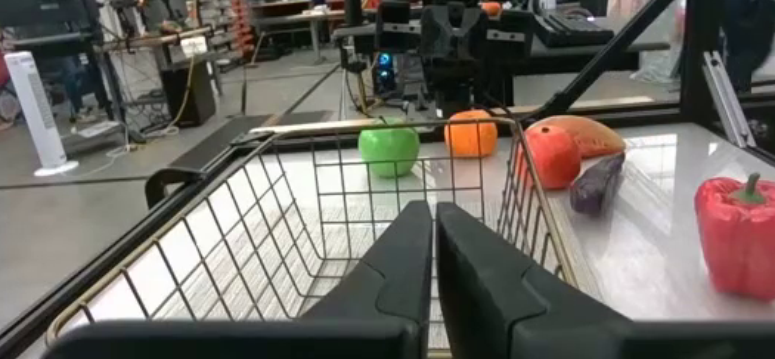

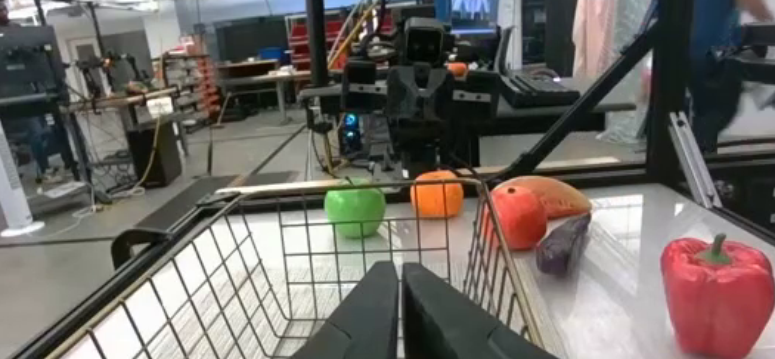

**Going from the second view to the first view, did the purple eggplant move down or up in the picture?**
up

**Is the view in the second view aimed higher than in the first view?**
yes

